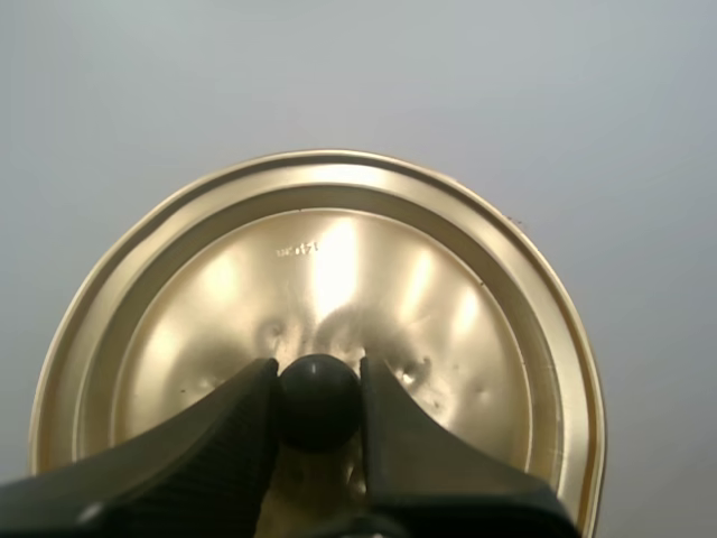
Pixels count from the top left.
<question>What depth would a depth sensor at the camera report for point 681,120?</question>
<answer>360mm</answer>
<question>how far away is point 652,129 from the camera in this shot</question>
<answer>360mm</answer>
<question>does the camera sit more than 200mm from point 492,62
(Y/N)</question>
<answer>Y</answer>
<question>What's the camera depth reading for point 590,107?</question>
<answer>359mm</answer>
